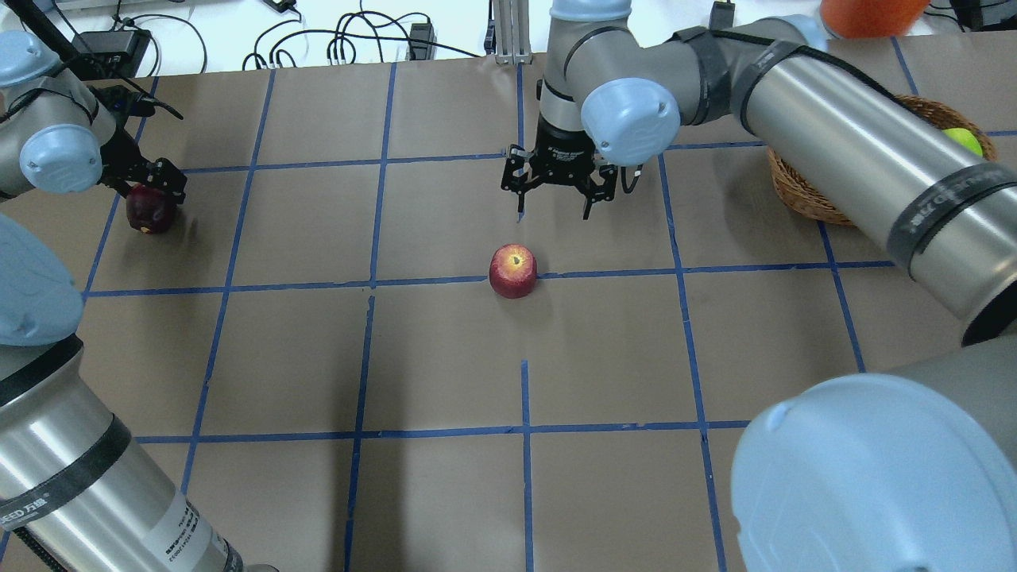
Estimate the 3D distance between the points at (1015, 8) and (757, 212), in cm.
72.2
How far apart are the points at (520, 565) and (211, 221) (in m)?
0.75
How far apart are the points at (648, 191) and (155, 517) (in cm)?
79.6
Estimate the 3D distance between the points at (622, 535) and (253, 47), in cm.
119.7
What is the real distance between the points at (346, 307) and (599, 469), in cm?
45.5
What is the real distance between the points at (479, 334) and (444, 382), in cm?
8.8
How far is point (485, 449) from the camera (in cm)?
77.5
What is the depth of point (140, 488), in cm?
42.0
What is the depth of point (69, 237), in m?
0.97
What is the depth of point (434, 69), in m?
1.08
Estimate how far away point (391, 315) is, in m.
0.87
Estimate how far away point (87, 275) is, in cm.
93.6
